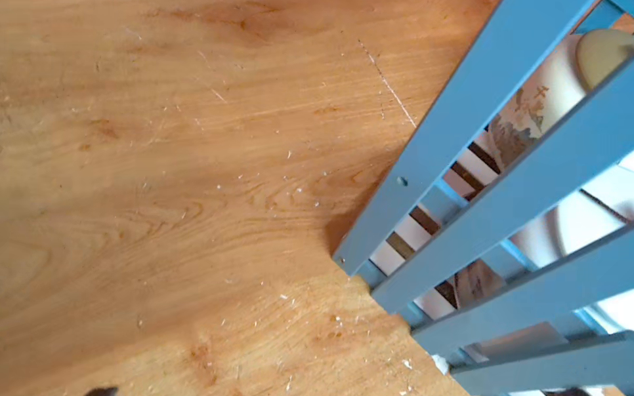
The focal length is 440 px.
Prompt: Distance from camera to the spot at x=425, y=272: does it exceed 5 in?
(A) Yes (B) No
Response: A

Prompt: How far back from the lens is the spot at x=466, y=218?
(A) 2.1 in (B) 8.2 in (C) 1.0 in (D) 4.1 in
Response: B

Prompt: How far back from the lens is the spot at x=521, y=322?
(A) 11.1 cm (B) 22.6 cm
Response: B

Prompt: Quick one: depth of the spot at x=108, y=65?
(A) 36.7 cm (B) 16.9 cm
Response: A

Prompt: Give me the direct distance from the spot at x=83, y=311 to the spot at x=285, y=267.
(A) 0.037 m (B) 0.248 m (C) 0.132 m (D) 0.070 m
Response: C

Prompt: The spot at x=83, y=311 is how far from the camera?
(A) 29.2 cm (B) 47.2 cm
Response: A

